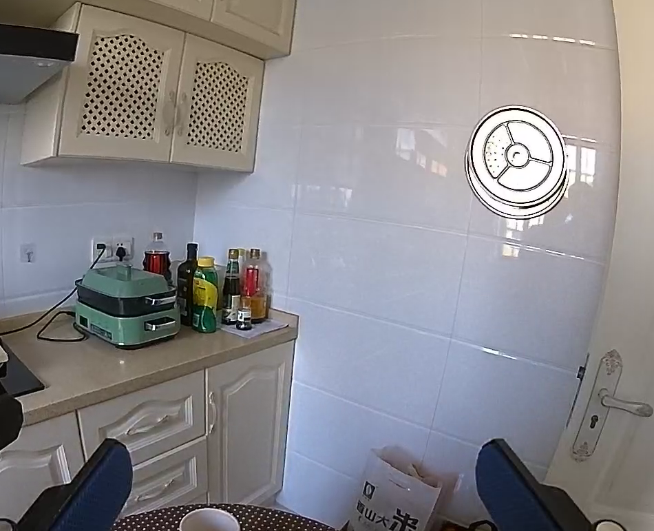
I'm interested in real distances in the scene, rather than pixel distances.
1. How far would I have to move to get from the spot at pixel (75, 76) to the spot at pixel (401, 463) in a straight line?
145.9 cm
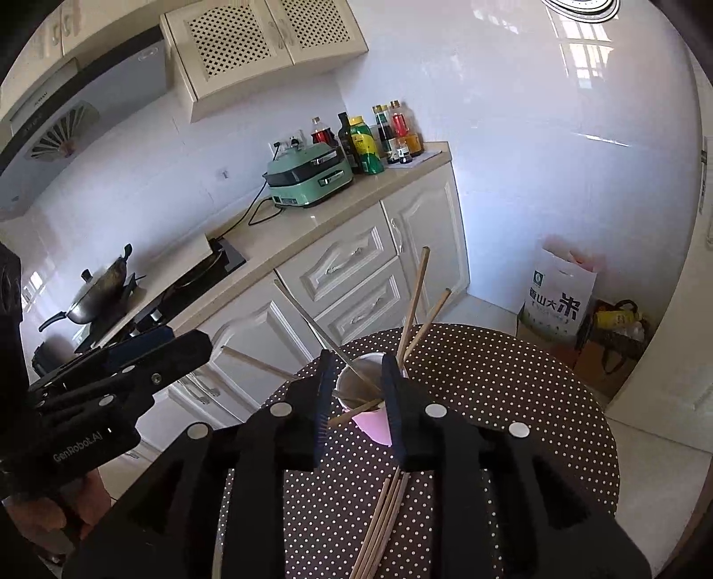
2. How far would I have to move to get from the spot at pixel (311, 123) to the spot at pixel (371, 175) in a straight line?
49.4 cm
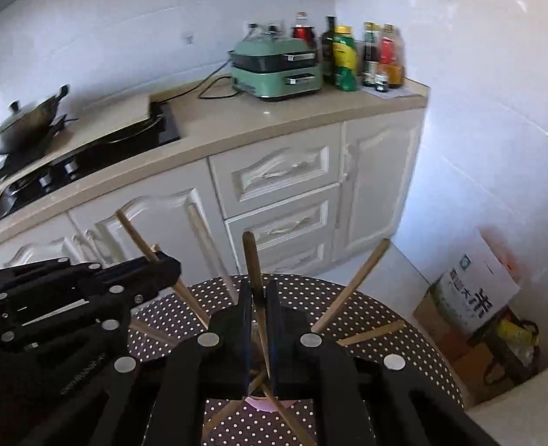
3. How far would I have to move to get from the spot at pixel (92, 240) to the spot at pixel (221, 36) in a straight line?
90.5 cm
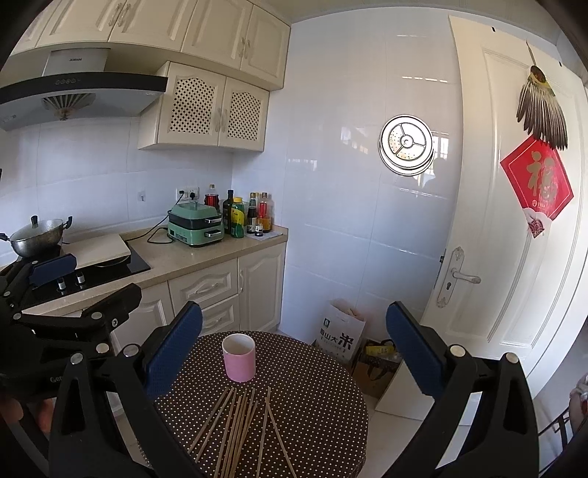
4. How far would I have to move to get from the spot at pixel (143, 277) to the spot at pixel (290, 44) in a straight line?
160.5 cm
